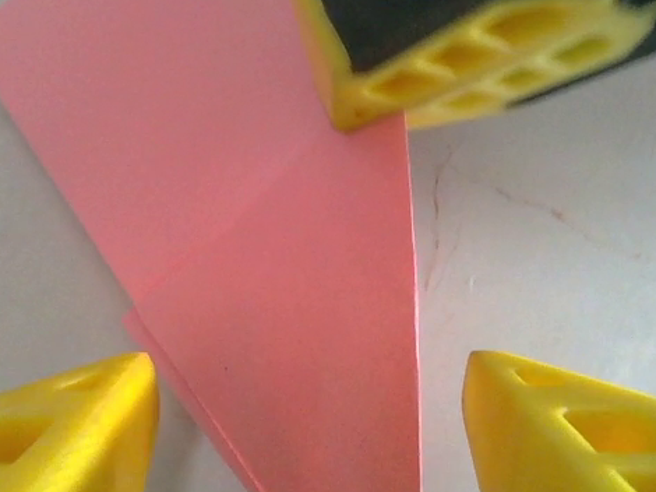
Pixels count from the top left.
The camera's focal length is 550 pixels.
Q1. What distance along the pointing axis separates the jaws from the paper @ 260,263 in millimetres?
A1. The paper @ 260,263 lies ahead of the gripper tips, along the gripper axis, by 52 mm.

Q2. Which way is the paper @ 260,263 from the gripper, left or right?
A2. The paper @ 260,263 is positioned to the gripper's left.

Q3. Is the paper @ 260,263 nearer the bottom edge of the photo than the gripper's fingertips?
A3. No.

